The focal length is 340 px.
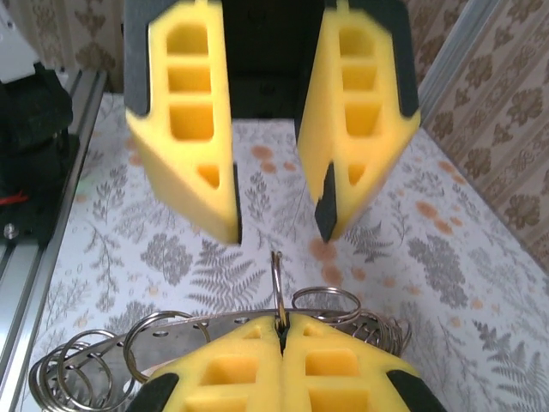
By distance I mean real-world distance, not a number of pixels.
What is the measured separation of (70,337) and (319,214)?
1.049 feet

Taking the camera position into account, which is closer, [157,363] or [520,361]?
[157,363]

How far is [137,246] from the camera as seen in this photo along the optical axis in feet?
1.305

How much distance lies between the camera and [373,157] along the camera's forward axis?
88mm

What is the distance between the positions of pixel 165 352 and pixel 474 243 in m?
0.502

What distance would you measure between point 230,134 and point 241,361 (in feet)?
0.174

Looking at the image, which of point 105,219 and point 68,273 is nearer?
point 68,273

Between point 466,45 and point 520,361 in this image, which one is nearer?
point 520,361

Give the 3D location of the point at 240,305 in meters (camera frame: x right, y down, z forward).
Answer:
(-0.041, 0.112, 0.377)

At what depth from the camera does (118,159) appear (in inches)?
19.40

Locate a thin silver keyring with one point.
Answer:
[278, 283]

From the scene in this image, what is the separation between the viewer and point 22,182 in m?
0.380

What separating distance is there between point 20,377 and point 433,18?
2.904 ft

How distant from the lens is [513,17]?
64.7cm

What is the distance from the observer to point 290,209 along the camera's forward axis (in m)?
0.505

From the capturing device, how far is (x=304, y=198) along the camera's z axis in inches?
20.81

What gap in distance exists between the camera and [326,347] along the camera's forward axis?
0.072m

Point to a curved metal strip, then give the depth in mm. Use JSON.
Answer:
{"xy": [182, 337], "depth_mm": 324}

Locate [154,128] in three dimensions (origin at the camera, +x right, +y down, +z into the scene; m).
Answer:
(-0.030, -0.019, 0.082)
